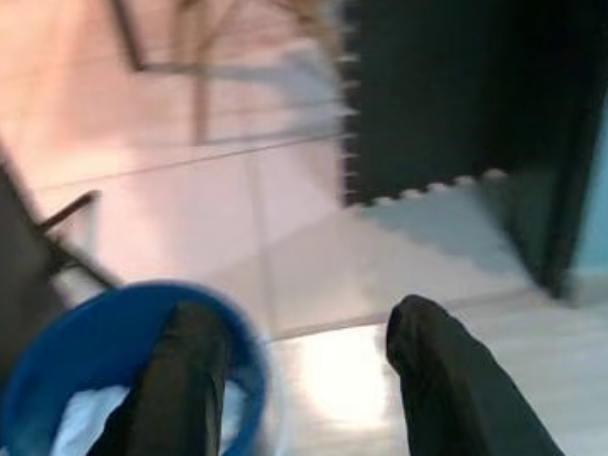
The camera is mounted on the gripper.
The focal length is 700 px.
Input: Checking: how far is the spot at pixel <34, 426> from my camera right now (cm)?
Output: approximately 77.1 centimetres
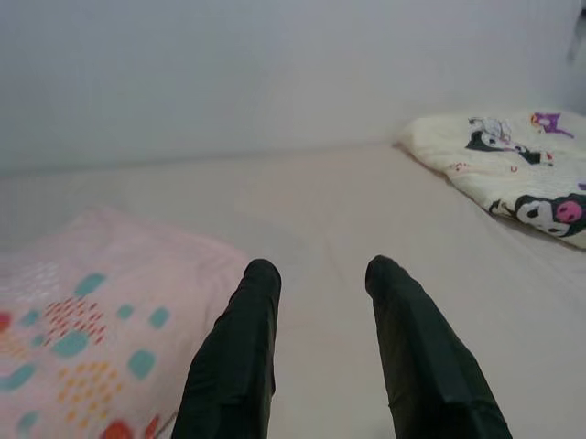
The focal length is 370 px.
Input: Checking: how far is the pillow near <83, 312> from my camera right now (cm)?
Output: approximately 38.2 centimetres
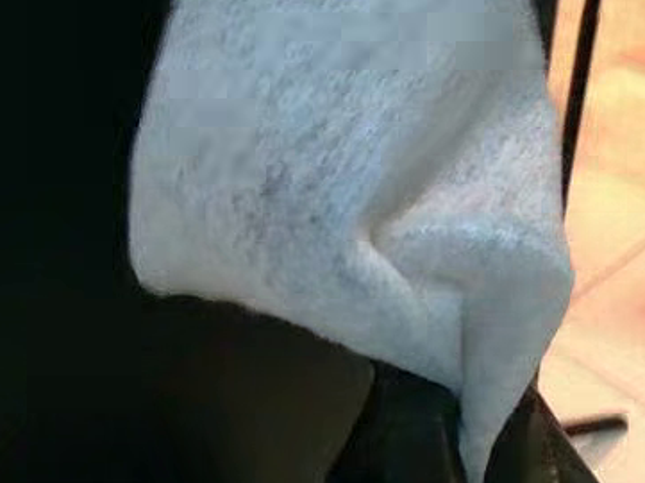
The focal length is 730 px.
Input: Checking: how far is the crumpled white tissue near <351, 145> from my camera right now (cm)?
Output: approximately 7.0 centimetres
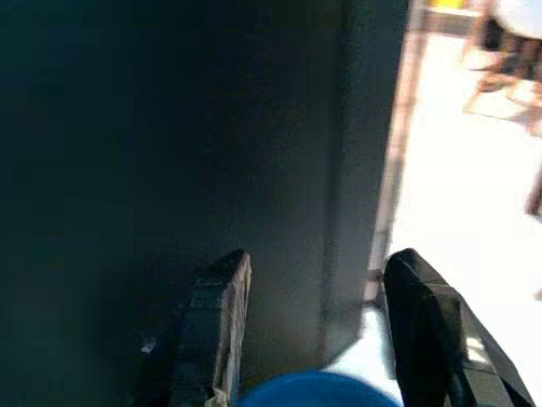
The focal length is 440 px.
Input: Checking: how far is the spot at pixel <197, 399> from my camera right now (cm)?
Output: approximately 6.5 centimetres
